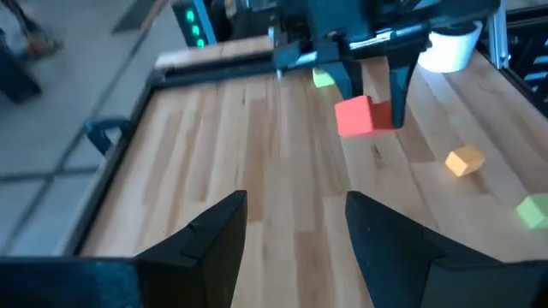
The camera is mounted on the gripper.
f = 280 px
Along the camera's depth axis, how much farther is the point at (123, 103) than the point at (43, 242)? Tell me briefly.
by 82 cm
Along the camera's depth axis, how much farther is the point at (37, 62) than the point at (261, 102)? Tell me briefly.
by 271 cm
Along the camera's depth axis, how much farther is the point at (154, 19) than the point at (422, 231)? Tell me briefly.
by 353 cm
Tell me the distance from the viewpoint to the point at (211, 251). Tell me briefly.
Close to 6 cm.
